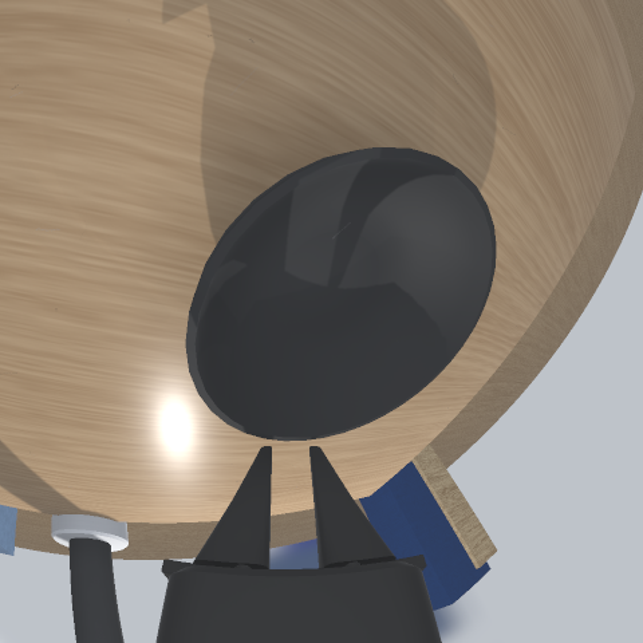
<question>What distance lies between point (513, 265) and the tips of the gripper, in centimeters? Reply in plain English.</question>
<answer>The distance separating point (513, 265) from the fingertips is 20.8 centimeters.</answer>
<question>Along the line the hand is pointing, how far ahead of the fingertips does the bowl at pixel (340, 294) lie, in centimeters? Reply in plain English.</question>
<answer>Along the tool axis, the bowl at pixel (340, 294) sits beyond the tool tip by 3.1 centimeters.</answer>
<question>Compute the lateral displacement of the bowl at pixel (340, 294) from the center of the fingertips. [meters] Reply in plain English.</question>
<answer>The lateral offset of the bowl at pixel (340, 294) from the gripper fingertips is 0.025 meters right.</answer>
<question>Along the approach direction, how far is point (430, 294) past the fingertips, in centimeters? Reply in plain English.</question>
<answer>For the fingertips to be even with point (430, 294), the arm must advance 3.2 centimeters.</answer>
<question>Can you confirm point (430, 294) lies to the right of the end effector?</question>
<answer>Yes.</answer>
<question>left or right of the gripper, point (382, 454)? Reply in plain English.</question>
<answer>To line up with point (382, 454), the gripper must shift right.</answer>
